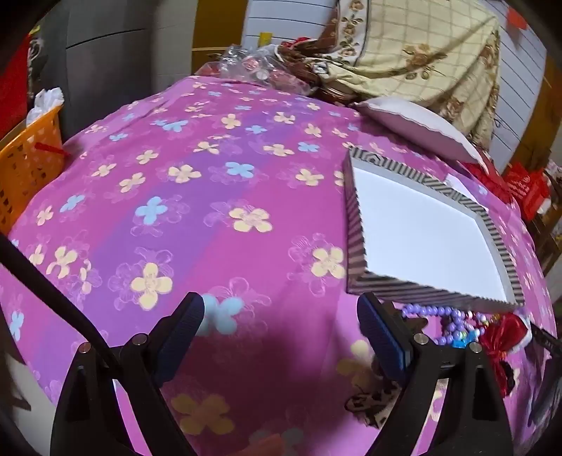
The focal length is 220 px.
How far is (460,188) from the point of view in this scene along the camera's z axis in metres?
0.372

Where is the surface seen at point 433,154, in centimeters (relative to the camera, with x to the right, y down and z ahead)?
(44.0, -23.5, 47.7)

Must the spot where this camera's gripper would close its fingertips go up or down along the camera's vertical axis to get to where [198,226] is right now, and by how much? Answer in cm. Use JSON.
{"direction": "up", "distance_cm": 4.3}

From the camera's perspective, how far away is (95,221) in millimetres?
156

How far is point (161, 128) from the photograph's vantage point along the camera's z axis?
26.5 cm

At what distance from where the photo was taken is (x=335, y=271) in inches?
7.18

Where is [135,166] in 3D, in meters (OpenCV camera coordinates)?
(-0.177, -0.084, 0.210)

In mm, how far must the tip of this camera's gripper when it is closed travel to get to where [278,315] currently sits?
30

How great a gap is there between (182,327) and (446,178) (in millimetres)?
582

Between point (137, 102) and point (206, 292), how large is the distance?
45.3cm

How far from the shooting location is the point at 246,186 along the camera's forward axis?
0.733ft

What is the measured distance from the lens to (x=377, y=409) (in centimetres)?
11.2

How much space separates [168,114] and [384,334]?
1.344 ft

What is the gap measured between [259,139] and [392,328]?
0.287 meters

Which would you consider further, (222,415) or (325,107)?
(325,107)

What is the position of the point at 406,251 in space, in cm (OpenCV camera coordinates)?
(14.1, 1.8, 21.5)

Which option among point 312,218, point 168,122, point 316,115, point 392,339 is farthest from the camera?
point 316,115

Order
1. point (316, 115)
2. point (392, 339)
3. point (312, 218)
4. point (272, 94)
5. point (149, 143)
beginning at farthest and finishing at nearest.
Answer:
point (272, 94) → point (316, 115) → point (149, 143) → point (312, 218) → point (392, 339)

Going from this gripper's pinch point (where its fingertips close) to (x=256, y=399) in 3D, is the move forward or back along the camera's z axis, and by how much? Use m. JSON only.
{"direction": "back", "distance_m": 0.021}

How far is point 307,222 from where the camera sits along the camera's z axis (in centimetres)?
21.0

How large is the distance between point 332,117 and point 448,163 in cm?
39.8

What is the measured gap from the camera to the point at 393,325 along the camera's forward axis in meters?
0.076

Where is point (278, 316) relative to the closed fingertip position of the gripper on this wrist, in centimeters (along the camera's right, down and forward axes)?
(-0.2, 2.4, 1.9)

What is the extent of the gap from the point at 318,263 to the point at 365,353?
8.7 cm

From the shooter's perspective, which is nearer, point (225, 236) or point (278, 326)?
point (278, 326)

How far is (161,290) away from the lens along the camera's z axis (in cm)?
14.0

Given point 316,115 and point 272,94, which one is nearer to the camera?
point 316,115
